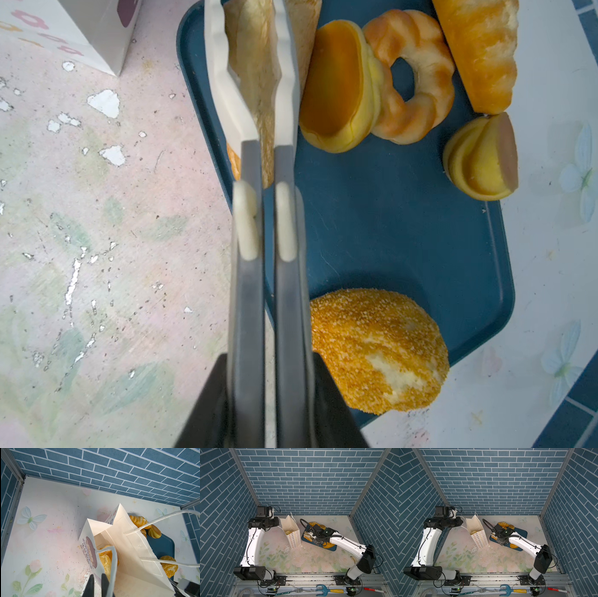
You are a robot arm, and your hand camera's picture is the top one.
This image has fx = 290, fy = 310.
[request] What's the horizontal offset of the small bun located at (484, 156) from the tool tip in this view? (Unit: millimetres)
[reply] Right by 179 millimetres.
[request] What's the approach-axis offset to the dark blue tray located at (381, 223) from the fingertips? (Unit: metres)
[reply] 0.179 metres.
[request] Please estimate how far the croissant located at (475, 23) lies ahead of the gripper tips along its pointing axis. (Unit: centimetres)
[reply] 19.3 centimetres.
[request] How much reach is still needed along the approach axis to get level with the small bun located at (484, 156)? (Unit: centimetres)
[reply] 16.2 centimetres.
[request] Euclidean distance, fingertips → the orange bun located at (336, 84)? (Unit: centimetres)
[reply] 16.6 centimetres.
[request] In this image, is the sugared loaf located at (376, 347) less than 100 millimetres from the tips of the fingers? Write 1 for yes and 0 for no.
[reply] 0
